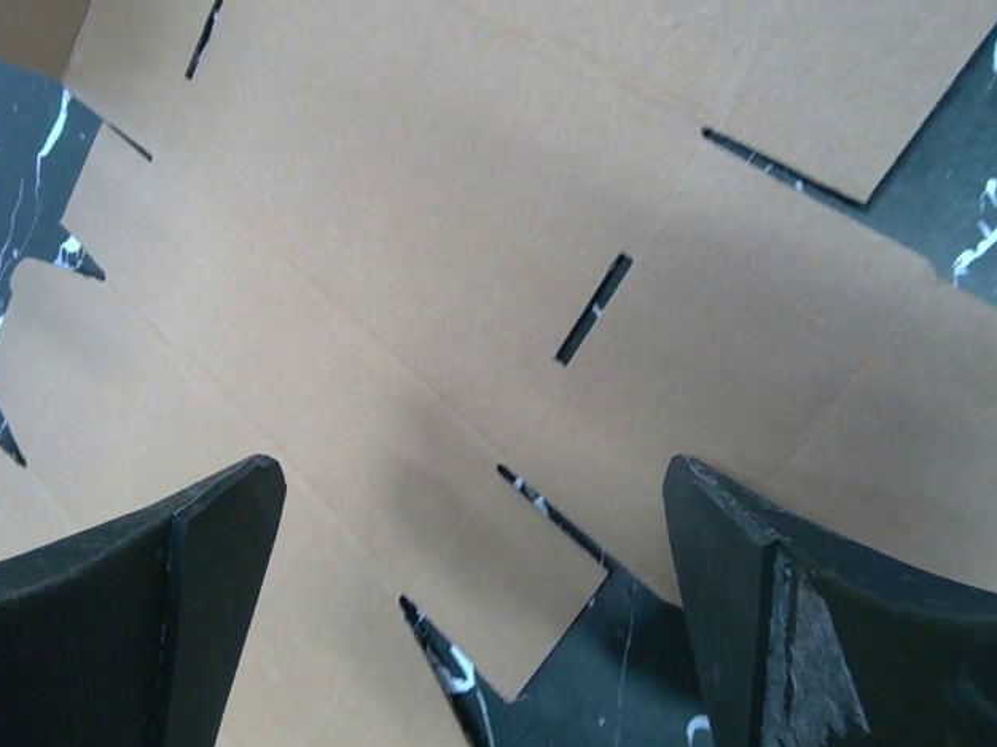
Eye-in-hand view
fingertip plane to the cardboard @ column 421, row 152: 9.2 cm
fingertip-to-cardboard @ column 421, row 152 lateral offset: Left 1.4 cm
